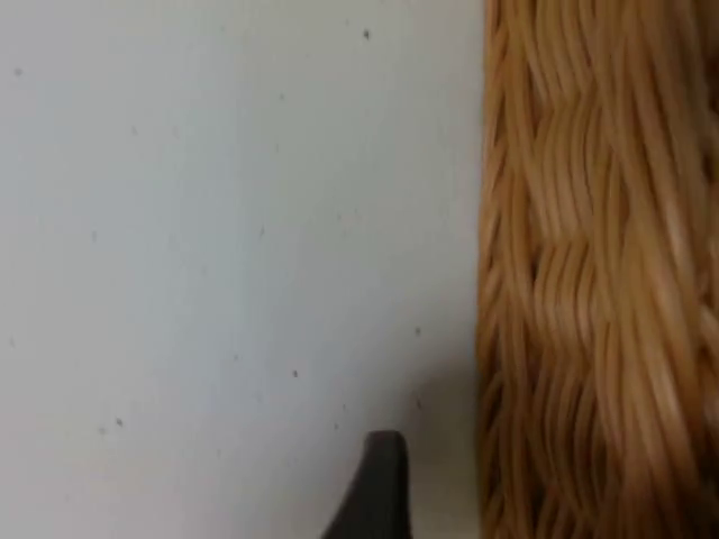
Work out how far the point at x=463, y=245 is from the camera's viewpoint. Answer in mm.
roughly 150 mm

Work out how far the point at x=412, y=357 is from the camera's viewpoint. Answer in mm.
roughly 146 mm

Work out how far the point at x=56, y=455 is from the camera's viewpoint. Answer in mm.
roughly 115 mm

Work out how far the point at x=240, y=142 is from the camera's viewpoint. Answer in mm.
roughly 127 mm

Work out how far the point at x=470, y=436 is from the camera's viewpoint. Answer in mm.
roughly 153 mm

